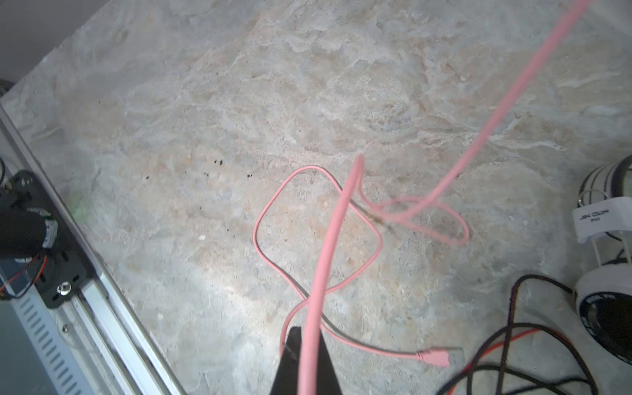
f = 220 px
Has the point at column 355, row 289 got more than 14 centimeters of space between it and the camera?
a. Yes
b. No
a. Yes
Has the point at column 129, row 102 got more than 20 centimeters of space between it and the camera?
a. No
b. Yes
b. Yes
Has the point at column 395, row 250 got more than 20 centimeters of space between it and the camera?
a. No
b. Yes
b. Yes
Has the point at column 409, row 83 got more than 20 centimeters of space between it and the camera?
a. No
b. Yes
b. Yes
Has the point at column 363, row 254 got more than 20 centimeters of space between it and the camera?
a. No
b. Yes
b. Yes
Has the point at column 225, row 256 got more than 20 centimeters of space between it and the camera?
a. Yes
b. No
a. Yes
